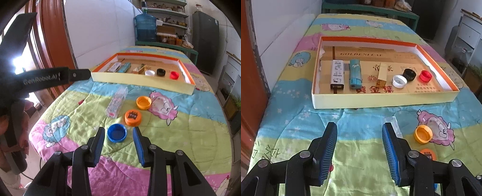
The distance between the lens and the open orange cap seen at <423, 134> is 8.7 inches.
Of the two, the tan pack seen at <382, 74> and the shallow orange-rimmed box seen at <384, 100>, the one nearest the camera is the shallow orange-rimmed box.
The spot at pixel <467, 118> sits 10.4 inches from the camera.
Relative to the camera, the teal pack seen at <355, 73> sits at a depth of 11.3 inches.
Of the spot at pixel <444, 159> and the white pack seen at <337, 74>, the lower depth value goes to the spot at pixel <444, 159>.
